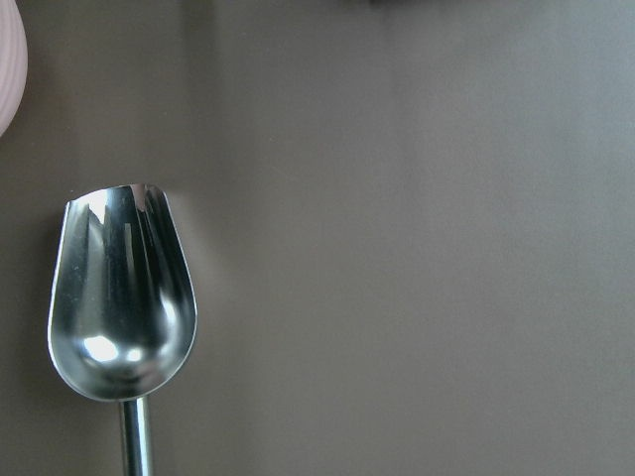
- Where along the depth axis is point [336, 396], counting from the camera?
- 33.8 cm
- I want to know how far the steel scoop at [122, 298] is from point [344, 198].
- 17.1 cm
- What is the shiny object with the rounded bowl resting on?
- A plain grey-brown surface
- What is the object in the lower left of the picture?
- A metal scoop
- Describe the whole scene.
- A shiny metal scoop lies on a plain grey-brown surface, with its handle running out of the bottom of the view. Part of a pale pink rounded object shows at the upper left, and a dark object is just visible at the top edge. The rest of the surface is empty.
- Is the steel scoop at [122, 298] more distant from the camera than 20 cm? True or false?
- true
